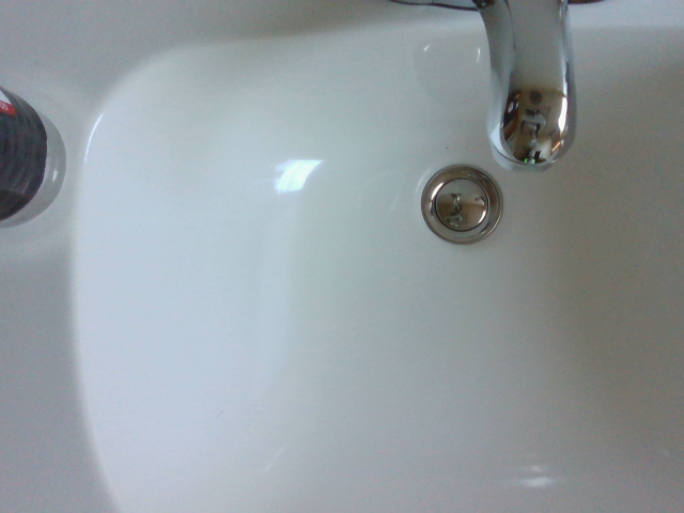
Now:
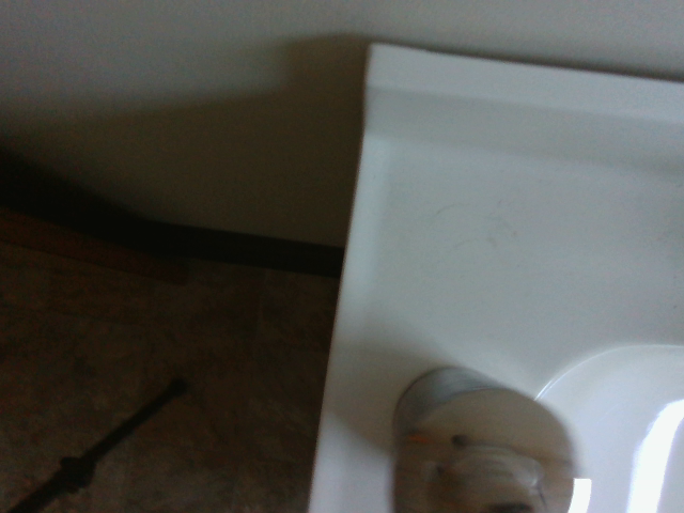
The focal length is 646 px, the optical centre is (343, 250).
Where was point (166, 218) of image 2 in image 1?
out of view
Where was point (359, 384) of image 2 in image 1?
out of view
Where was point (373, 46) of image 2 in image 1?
out of view
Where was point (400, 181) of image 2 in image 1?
out of view
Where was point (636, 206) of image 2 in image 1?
out of view
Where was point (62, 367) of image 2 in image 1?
out of view
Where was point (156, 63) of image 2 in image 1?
out of view
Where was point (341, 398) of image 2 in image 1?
out of view
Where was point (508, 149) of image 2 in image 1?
out of view
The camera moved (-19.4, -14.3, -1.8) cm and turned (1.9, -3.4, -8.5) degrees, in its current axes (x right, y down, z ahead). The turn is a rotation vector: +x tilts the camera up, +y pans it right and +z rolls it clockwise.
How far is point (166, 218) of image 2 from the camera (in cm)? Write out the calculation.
Match in image 1: out of view, so can't triangulate
Estimated depth: about 107.0 cm
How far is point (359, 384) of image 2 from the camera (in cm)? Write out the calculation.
Match in image 1: out of view, so can't triangulate
Estimated depth: about 36.6 cm
